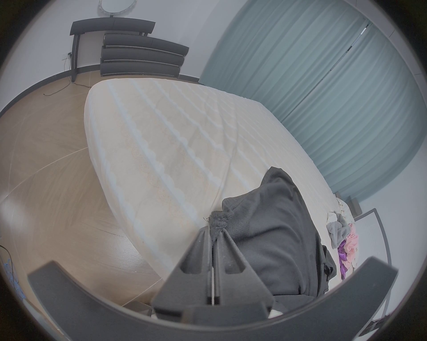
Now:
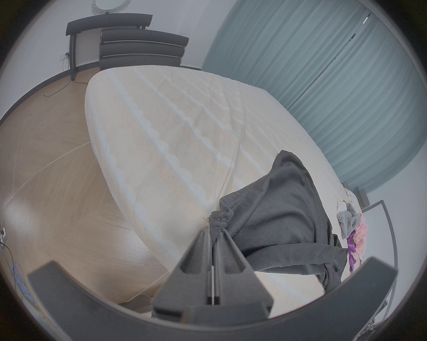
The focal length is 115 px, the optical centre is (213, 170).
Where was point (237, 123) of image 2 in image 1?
[229, 141]
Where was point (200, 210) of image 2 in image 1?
[192, 226]
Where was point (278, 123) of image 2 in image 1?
[271, 138]
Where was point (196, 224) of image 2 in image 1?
[188, 238]
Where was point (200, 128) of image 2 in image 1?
[194, 148]
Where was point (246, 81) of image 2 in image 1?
[242, 92]
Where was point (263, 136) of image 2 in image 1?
[254, 153]
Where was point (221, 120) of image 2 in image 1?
[214, 139]
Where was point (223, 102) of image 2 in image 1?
[218, 119]
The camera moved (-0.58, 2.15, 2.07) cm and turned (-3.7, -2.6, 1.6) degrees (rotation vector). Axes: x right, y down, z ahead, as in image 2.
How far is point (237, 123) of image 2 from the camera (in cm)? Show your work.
Same point in image 1: (229, 141)
Lens distortion: small
Corrected for the turn = (229, 141) rotated by (3.7, 2.6, -1.6) degrees = (234, 132)
Parallax in y = 132 − 123 = 9 px, too small to triangulate
Depth ≈ 29.2 cm
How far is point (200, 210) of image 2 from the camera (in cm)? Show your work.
Same point in image 1: (192, 226)
Lens distortion: small
Corrected for the turn = (192, 226) rotated by (3.7, 2.6, -1.6) degrees = (199, 217)
Parallax in y = 217 − 210 = 7 px, too small to triangulate
Depth ≈ 14.7 cm
